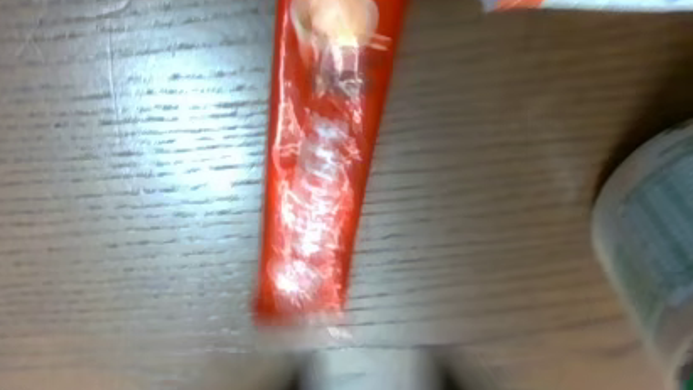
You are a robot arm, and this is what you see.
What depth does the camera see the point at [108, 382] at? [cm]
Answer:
22.4 centimetres
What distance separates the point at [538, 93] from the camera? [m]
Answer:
0.147 metres
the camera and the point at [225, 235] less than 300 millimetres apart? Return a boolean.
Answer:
true
